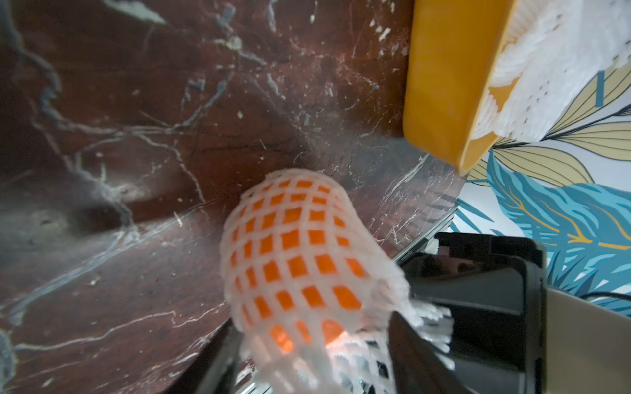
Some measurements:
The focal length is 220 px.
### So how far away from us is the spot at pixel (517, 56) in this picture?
0.15 m

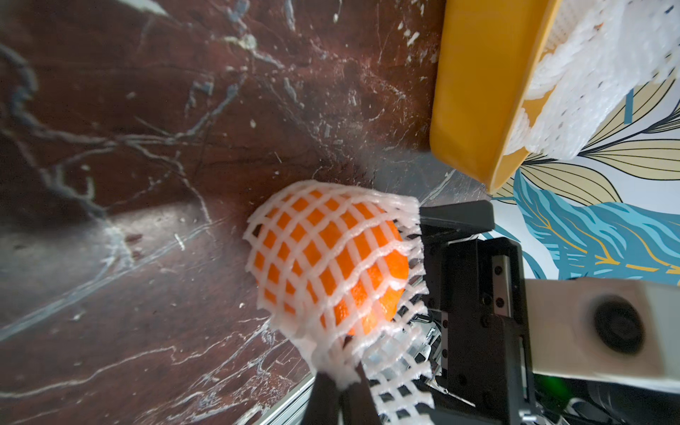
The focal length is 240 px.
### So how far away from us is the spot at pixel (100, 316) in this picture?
0.10 m

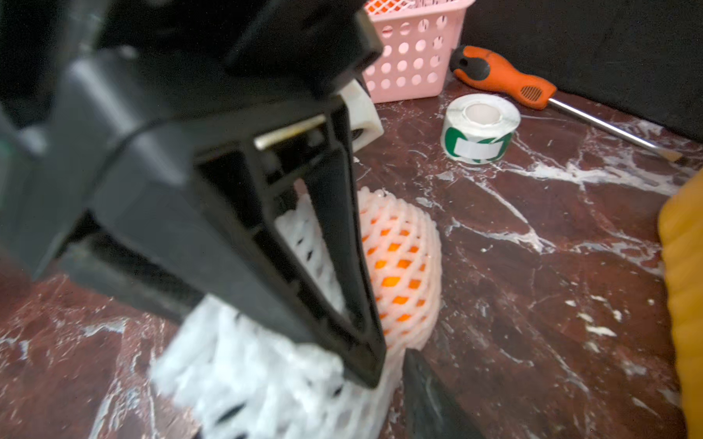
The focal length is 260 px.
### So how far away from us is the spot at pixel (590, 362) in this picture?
0.14 m

